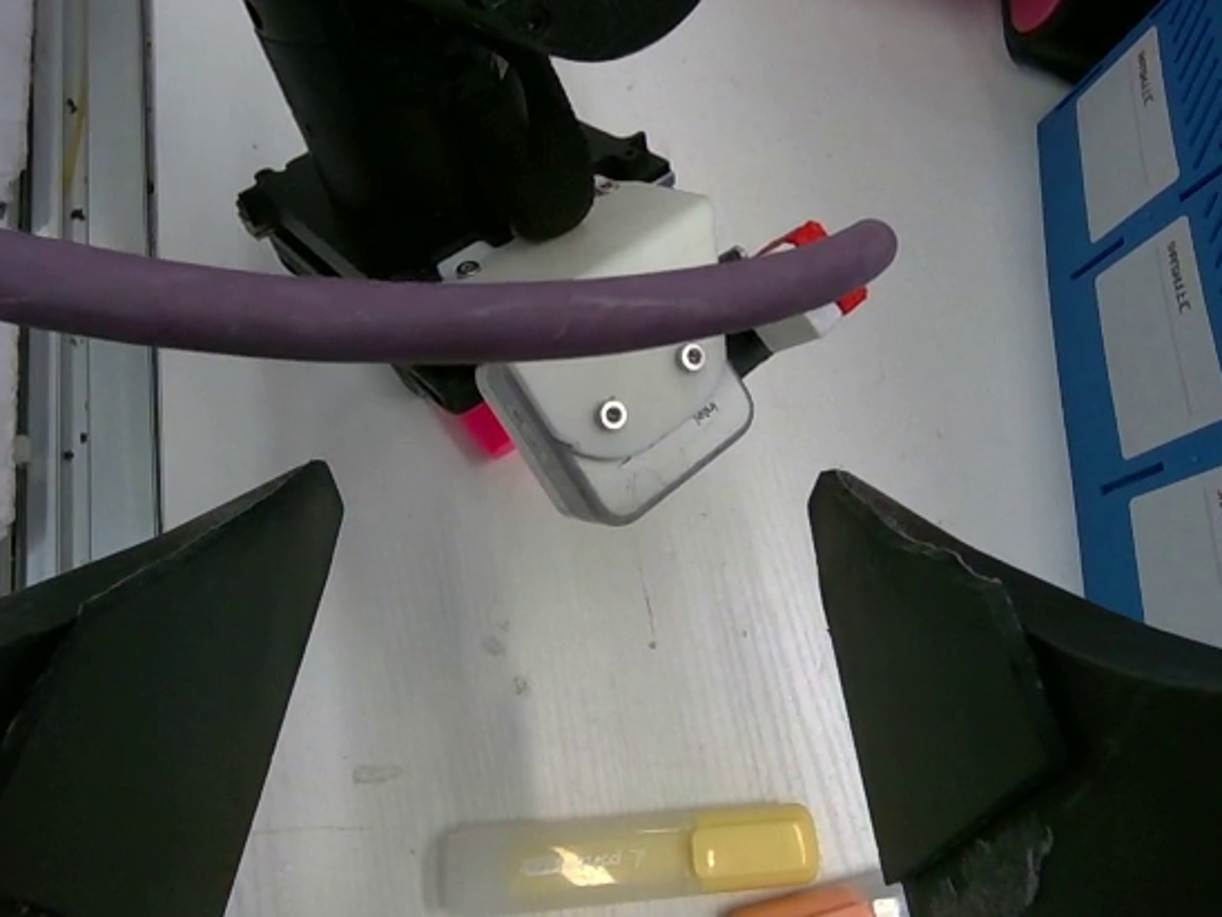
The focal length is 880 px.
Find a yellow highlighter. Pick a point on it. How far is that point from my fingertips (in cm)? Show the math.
Where the fingertips would meet: at (572, 492), depth ≈ 14.9 cm
Yellow highlighter: at (621, 862), depth ≈ 26.5 cm
Ahead = object depth − fingertip depth = 26.5 − 14.9 = 11.6 cm
Right of the fingertips ≈ 1.0 cm
Down from the fingertips ≈ 12.6 cm
Distance = √(ahead² + right² + down²) = √(11.6² + 1.0² + 12.6²) = 17.2 cm
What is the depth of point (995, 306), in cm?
40.3
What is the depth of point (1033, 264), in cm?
41.9
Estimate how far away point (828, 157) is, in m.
0.415
